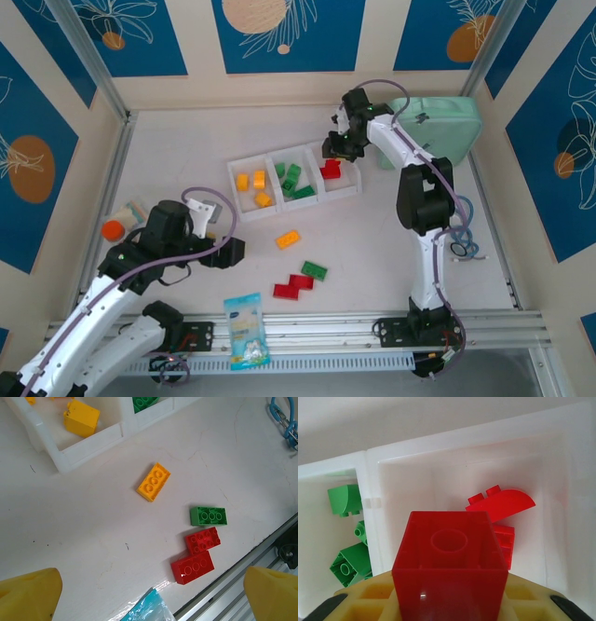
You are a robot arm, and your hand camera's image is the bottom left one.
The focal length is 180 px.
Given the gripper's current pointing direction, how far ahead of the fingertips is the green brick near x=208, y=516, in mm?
Approximately 209 mm.
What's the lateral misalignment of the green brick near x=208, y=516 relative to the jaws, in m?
Roughly 0.10 m to the right for the green brick near x=208, y=516.
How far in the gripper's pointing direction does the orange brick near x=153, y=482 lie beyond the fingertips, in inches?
About 9 in, forward only.
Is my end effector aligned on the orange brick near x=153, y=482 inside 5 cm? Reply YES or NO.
YES
